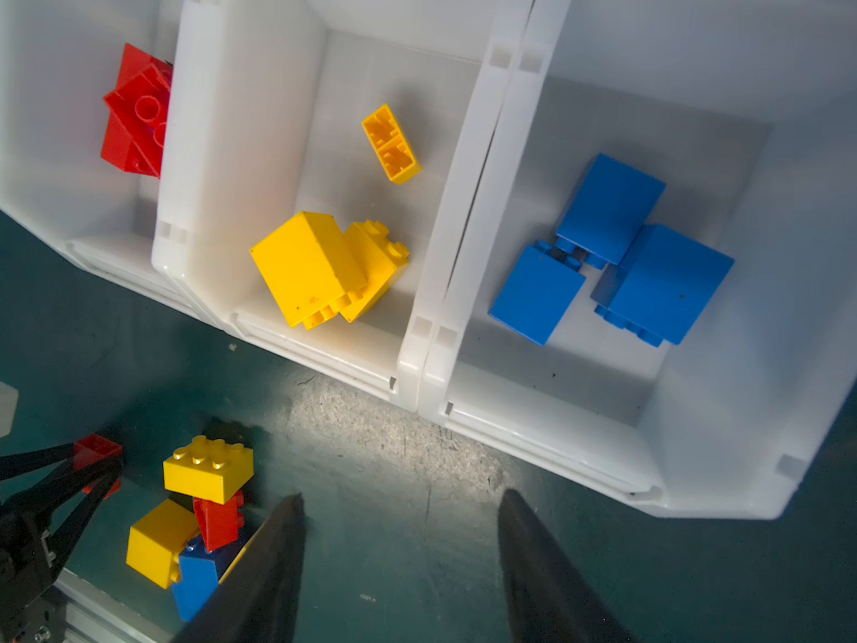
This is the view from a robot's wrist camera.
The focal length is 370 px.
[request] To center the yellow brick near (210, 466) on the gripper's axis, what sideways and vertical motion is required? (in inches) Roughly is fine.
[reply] The alignment correction needed for the yellow brick near (210, 466) in the end effector's frame is 5 inches left and 4 inches down.
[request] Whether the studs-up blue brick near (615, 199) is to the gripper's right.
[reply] yes
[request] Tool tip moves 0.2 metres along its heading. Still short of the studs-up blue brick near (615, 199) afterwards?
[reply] no
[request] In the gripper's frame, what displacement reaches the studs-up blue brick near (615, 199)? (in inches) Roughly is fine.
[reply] Go 4 inches right, 2 inches up and 4 inches forward.
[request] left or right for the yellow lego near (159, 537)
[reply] Hmm, left.
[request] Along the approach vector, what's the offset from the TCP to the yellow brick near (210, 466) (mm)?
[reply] That'd be 112 millimetres.
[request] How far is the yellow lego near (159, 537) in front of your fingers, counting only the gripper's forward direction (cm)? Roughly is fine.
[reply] 11 centimetres or so.
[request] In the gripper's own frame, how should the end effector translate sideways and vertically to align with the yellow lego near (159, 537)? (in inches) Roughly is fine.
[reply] The in-plane displacement from the gripper axis to the yellow lego near (159, 537) amounts to 7 inches left and 7 inches down.
